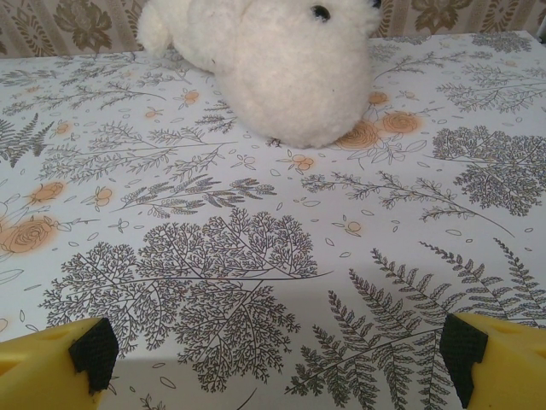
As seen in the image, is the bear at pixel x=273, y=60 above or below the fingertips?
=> The bear at pixel x=273, y=60 appears above the fingertips in the image.
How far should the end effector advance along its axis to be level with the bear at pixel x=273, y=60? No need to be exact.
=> Roughly 15 centimetres ahead of the tips.
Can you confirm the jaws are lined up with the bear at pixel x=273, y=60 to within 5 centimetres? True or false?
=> false
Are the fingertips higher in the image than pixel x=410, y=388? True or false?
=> True.
